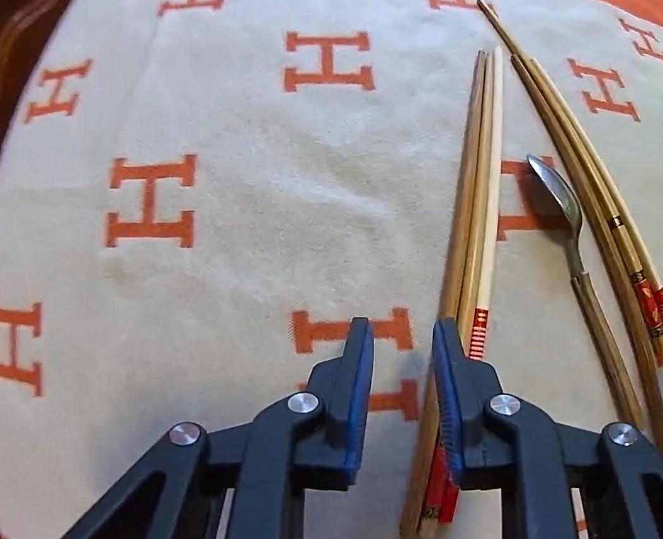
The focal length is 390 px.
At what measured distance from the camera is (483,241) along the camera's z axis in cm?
15.4

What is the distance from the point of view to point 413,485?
13.4cm

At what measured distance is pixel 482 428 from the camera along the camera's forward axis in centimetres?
7.5

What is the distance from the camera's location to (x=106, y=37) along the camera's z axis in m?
0.188

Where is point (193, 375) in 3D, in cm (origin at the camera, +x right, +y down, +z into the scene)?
(-5.7, 4.3, 14.6)

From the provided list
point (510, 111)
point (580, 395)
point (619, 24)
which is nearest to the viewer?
point (580, 395)

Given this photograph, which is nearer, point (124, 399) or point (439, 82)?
point (124, 399)

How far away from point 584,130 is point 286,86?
0.542 feet

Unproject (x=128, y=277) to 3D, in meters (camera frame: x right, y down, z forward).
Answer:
(-0.090, 0.005, 0.155)

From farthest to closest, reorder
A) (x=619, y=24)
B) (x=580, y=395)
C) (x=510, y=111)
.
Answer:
(x=619, y=24) → (x=510, y=111) → (x=580, y=395)

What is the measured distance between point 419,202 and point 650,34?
287mm

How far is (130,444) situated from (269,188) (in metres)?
0.129

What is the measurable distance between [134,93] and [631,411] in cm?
30.0

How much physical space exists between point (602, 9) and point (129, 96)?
34.9cm

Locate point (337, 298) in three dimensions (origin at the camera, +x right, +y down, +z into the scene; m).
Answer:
(0.002, 0.011, 0.153)

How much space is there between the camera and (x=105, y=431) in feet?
0.459

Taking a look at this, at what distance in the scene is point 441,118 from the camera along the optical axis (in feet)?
0.564

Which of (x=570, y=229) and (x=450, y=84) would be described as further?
(x=450, y=84)

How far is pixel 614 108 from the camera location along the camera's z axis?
6.97 inches

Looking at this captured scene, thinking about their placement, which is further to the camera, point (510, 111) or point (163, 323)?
point (510, 111)

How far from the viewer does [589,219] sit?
16.0 centimetres

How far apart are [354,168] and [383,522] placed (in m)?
0.151

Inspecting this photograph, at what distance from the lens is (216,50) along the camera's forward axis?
0.182m
